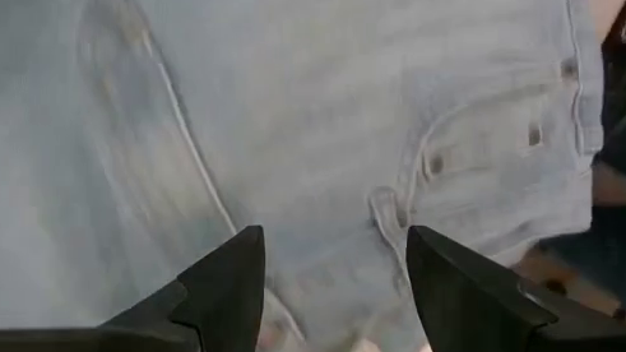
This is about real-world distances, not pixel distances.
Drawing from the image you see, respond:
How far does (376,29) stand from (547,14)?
0.112 meters

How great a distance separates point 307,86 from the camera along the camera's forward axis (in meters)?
0.210

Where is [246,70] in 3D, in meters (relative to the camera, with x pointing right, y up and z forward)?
(-0.032, 0.051, 0.198)

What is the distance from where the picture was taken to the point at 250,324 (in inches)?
3.39

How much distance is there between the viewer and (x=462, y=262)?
0.083m

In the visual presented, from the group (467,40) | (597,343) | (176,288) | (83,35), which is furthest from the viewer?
(467,40)

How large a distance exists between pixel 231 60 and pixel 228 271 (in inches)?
5.51

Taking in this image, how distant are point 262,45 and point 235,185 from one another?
2.75 inches

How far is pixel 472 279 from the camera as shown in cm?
7.4

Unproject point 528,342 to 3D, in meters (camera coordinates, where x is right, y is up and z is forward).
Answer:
(0.031, -0.024, 0.060)

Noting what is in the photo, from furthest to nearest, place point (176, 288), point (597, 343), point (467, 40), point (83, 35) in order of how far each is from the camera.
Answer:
point (467, 40)
point (83, 35)
point (176, 288)
point (597, 343)

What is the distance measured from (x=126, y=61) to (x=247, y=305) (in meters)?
0.143

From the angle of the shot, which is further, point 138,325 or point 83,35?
point 83,35

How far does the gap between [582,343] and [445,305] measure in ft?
0.114

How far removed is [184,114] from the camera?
19.2cm

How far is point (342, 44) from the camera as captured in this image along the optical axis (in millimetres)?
213

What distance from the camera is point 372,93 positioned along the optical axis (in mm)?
224

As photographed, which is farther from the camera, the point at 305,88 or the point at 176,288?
the point at 305,88

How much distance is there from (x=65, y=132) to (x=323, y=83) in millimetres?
123

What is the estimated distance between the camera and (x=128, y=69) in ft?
0.595

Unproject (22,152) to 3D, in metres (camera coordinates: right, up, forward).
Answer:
(-0.125, 0.010, 0.172)

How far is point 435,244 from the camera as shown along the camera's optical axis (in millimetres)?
93

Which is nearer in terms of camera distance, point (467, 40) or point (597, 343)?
point (597, 343)
